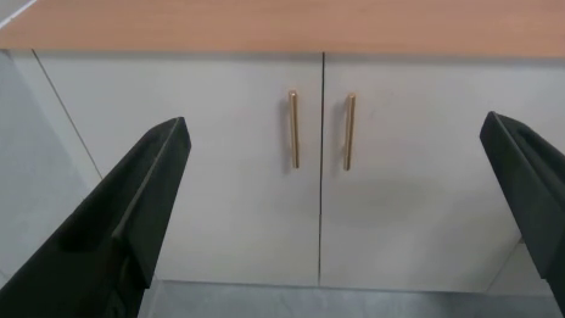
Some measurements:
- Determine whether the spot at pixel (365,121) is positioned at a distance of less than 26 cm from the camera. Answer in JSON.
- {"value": false}
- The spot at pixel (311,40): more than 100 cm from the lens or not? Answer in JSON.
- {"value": false}
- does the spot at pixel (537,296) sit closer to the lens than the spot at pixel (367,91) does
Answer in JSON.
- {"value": false}
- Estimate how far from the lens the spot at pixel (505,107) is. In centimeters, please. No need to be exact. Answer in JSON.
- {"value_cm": 55}
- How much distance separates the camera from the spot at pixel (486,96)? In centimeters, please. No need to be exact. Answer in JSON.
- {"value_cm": 54}
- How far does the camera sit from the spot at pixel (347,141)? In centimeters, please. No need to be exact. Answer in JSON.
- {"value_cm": 59}
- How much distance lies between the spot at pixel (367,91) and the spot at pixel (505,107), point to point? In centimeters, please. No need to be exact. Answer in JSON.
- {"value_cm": 21}
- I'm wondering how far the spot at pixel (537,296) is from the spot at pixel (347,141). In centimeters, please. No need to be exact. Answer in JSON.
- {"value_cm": 84}
